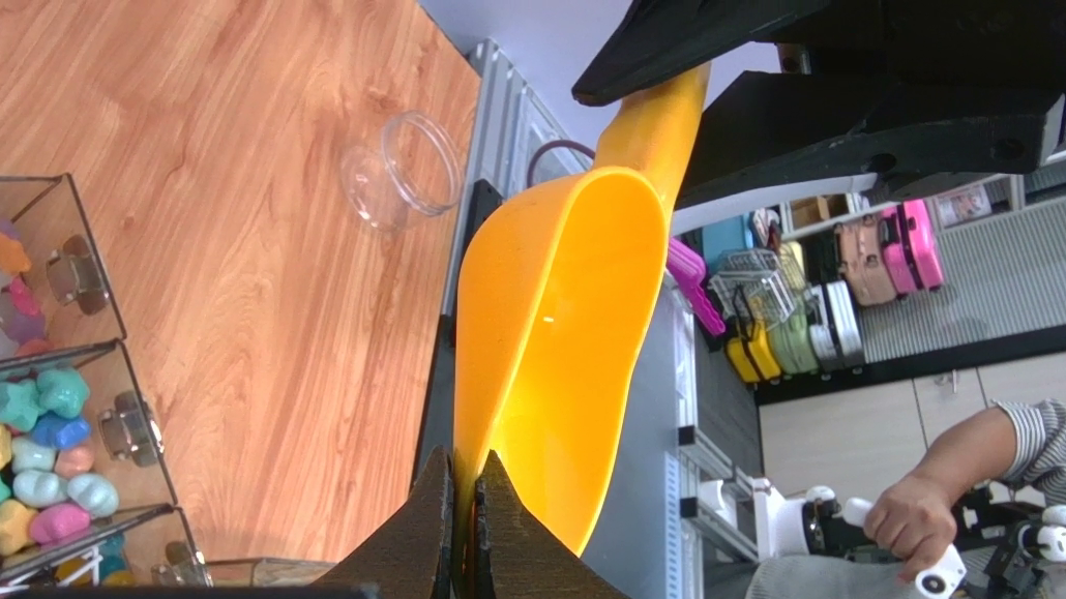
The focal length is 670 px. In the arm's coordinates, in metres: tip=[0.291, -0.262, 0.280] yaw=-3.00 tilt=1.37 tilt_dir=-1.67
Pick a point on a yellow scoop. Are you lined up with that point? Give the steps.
Yellow scoop: at (554, 391)
Where the gripper would land, going straight down: (74, 545)
Offset right in the picture: about 0.044 m
Offset up in the picture: about 0.031 m
Picture right, in the arm's axes = (cos(yaw), sin(yaw)) = (cos(-3.00), sin(-3.00)) = (-0.990, -0.141)
Picture up, in the arm's axes = (-sin(yaw), cos(yaw)) = (0.141, -0.990)
Move = offset right * picture right + offset up * picture up = 0.044 * (-0.990, -0.141) + 0.031 * (0.141, -0.990) = (-0.039, -0.037) m
Target = tip + move = (0.291, -0.262) + (-0.039, -0.037) = (0.252, -0.299) m
Length of the move = sqrt((-0.039)^2 + (-0.037)^2) = 0.054 m
Lined up (within 0.02 m)? 0.054 >= 0.02, so no
